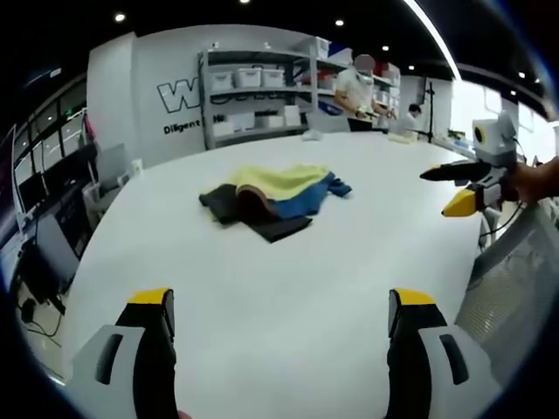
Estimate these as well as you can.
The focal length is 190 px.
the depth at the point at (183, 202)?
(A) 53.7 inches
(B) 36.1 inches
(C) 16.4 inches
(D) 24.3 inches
C
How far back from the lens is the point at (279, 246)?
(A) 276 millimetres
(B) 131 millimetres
A
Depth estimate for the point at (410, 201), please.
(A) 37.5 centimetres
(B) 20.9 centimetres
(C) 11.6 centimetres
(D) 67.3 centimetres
A
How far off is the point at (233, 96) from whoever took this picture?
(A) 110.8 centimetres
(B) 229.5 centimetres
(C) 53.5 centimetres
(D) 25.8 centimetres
B
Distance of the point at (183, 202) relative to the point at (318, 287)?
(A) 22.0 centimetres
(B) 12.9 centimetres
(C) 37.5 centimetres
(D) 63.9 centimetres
C
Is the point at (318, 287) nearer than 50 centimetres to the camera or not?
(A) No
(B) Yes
B
